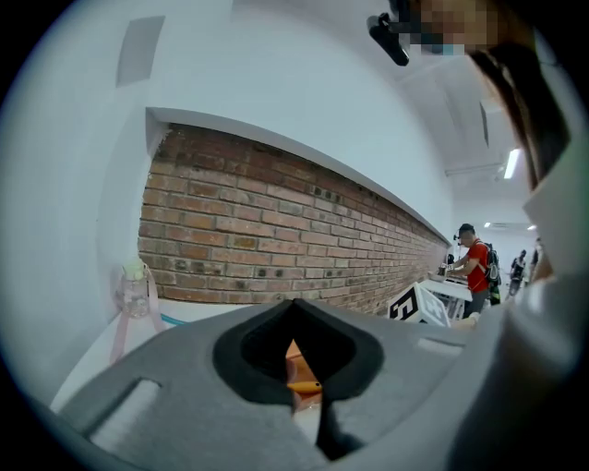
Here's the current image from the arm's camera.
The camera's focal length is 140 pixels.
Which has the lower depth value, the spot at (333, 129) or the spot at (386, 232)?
The spot at (333, 129)

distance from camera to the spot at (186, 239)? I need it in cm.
About 44.4 centimeters

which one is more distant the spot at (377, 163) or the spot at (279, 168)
The spot at (377, 163)

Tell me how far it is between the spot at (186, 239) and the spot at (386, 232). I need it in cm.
About 124.4 centimeters

